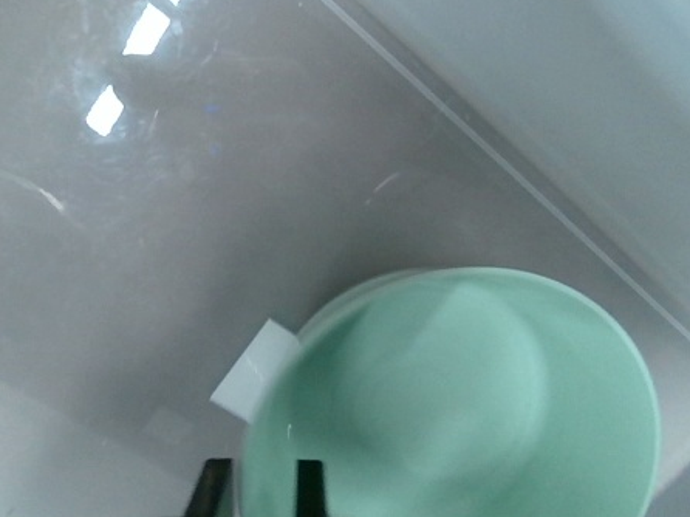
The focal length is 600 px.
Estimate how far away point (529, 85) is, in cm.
18.5
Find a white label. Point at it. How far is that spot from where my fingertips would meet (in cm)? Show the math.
Where the fingertips would meet: at (264, 495), depth ≈ 16.4 cm
White label: at (251, 369), depth ≈ 20.7 cm
Forward = object depth - fingertip depth = 20.7 - 16.4 = 4.3 cm
Right of the fingertips ≈ -0.7 cm
Down from the fingertips ≈ -2.8 cm
Straight-line distance = sqrt(forward^2 + right^2 + down^2) = sqrt(4.3^2 + (-0.7)^2 + (-2.8)^2) = 5.2 cm
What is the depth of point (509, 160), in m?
0.192
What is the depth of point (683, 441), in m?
0.236
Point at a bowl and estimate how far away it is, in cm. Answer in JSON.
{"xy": [467, 431], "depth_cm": 20.5}
